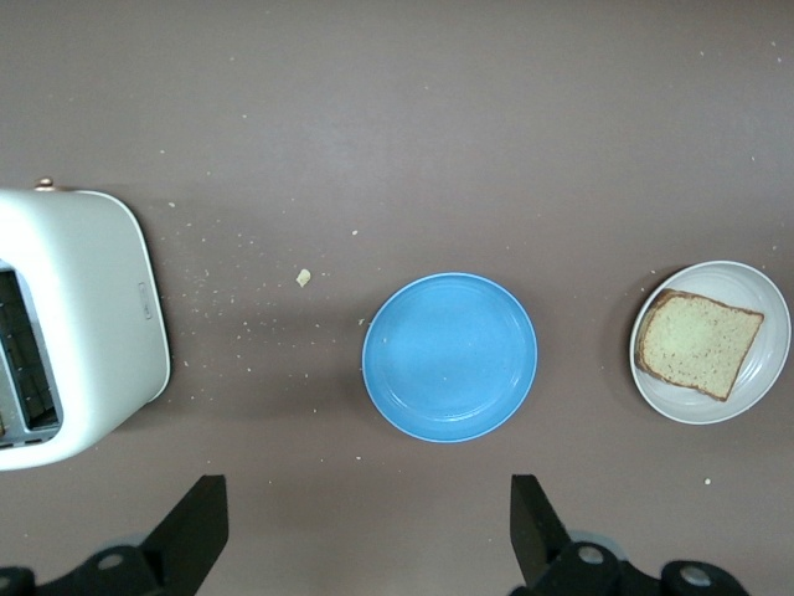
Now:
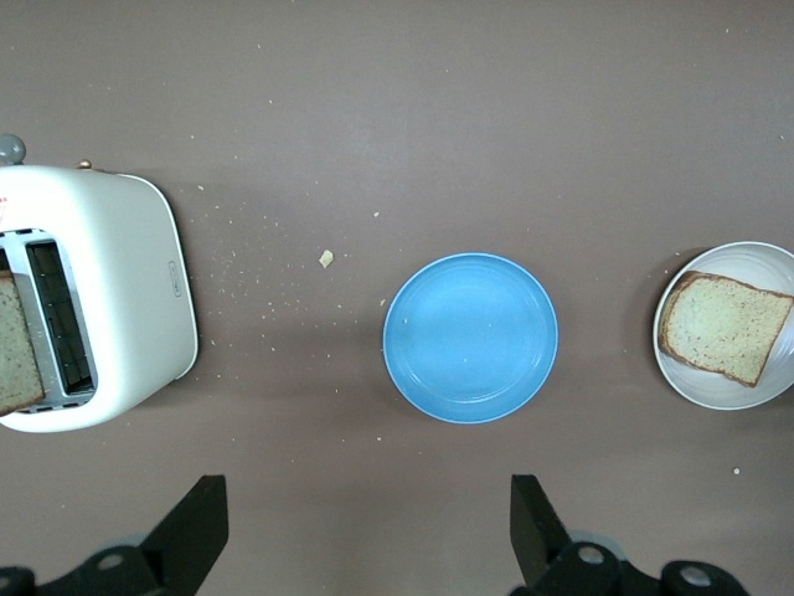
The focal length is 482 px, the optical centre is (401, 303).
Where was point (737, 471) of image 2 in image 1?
[708, 481]
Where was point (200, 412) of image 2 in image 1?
[173, 435]
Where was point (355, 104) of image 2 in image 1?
[333, 120]
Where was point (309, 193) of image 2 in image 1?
[285, 210]
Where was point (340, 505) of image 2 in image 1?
[319, 526]
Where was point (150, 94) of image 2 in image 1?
[117, 107]
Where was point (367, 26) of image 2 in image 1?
[345, 40]
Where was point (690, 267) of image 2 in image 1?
[666, 285]
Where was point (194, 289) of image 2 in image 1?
[165, 309]
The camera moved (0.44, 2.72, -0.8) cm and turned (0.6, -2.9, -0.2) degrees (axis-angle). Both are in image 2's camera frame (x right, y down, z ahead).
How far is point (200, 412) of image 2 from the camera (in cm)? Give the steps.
Match in image 1: (173, 435)
Lens distortion: small
With the camera's turn undone = (173, 435) rotated by (-0.6, 2.9, 0.2) degrees = (201, 437)
Shift in y = 437 − 412 = 25 px
Pixels from centre = 437 − 303 = 134 px
Depth = (focal length × move down − pixels from centre × move ahead) ÷ shift = (482 × 2.72 − 134 × (-0.8)) ÷ 25 = (1311.04 − (-107.2)) ÷ 25 = 1418.24 ÷ 25 = 56.7 cm
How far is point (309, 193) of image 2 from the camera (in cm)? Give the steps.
Match in image 1: (285, 210)
Lens distortion: small
With the camera's turn undone = (285, 210) rotated by (-0.6, 2.9, 0.2) degrees = (311, 216)
Shift in y = 216 − 193 = 23 px
Pixels from centre = 216 − 303 = -87 px
Depth = (focal length × move down − pixels from centre × move ahead) ÷ shift = (482 × 2.72 − (-87) × (-0.8)) ÷ 23 = (1311.04 − 69.6) ÷ 23 = 1241.44 ÷ 23 = 54.0 cm
